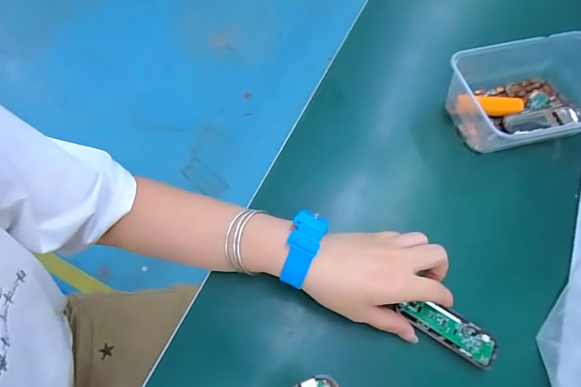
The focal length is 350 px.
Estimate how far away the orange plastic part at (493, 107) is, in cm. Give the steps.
Opposite edges: (455, 104), (523, 109)
Actual size ≈ 7.7 cm
Size in the image = √((523 − 455)² + (109 − 104)²) = 68 px
Depth = focal length × actual size ÷ size in the image = 350 × 7.7 ÷ 68 = 39.6 cm
